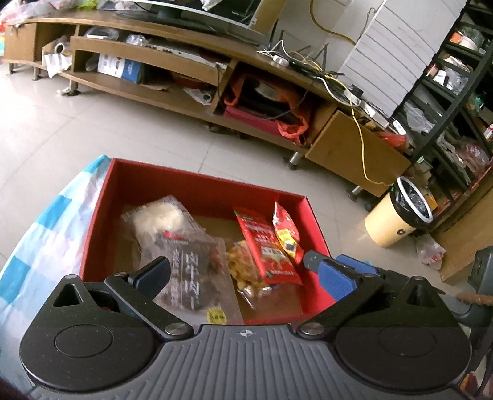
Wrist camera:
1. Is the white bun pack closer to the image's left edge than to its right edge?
yes
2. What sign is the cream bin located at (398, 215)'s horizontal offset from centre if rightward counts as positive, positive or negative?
positive
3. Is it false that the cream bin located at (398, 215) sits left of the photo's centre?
yes
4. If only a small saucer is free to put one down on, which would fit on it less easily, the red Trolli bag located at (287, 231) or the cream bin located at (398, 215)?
the cream bin
